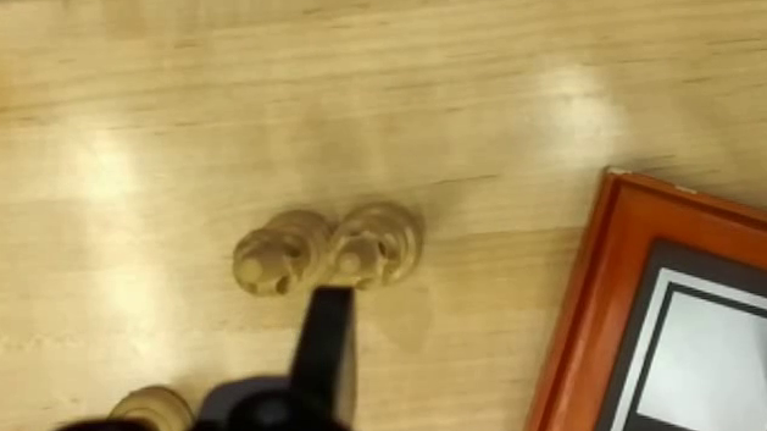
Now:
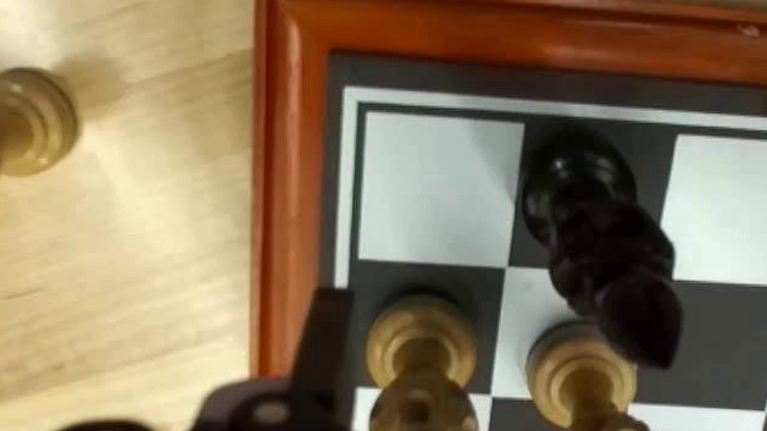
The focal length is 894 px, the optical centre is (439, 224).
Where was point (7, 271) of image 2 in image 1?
hidden
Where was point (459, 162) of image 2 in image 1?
[739, 350]
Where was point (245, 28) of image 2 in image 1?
[579, 210]
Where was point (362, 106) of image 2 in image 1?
[671, 286]
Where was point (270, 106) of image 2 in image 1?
[589, 272]
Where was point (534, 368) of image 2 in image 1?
out of view
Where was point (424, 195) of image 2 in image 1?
[703, 370]
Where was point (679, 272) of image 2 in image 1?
out of view
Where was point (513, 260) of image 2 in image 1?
out of view
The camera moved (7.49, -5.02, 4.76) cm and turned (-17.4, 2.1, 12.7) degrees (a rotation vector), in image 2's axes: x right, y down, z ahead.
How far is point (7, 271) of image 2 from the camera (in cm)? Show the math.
In image 1: hidden, so can't triangulate
Depth ~ 26.2 cm
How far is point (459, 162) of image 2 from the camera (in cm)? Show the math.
In image 1: (739, 350)
Lens distortion: small
Without the rotation = (739, 350) rotated by (17.4, -2.1, -12.7) degrees = (697, 12)
Shift in x = 697 - 459 = 238 px
Pixels from centre = 697 - 439 = 258 px
Depth = (focal length * move right - pixels from centre * move ahead) / shift = (894 * 7.49 - 258 * 4.76) / 238 = (6696.06 - 1228.08) / 238 = 5467.98 / 238 = 23.0 cm
